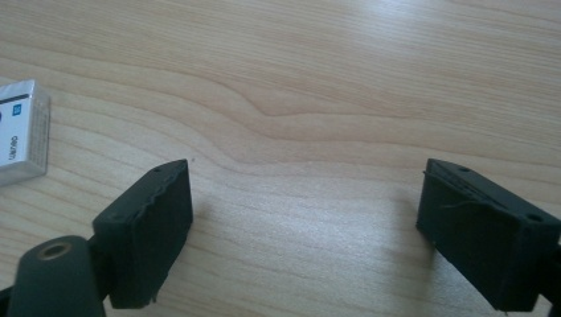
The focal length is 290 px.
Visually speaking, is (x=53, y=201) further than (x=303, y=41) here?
No

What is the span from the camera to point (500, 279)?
61 millimetres

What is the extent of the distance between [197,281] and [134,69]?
0.10 meters

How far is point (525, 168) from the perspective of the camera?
0.373 ft

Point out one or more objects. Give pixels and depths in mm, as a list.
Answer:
- eraser (23, 131): 109 mm

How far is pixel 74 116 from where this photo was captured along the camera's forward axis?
12.6 centimetres

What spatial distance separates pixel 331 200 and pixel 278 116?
0.04 metres

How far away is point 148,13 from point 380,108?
0.14 meters

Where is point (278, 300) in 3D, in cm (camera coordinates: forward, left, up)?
(9.2, 0.0, -4.6)

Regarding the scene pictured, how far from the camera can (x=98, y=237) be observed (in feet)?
0.20

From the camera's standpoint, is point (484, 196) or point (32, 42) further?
point (32, 42)

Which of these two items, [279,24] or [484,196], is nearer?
[484,196]

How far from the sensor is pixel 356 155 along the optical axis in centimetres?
11.7

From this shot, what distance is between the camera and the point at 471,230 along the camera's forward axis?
2.70 inches

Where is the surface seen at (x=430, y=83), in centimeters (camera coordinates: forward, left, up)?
(13.4, -7.1, 3.5)

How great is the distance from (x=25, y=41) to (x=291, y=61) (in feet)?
0.46

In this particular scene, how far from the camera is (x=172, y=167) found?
8.4 centimetres

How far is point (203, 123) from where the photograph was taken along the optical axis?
12.4 cm
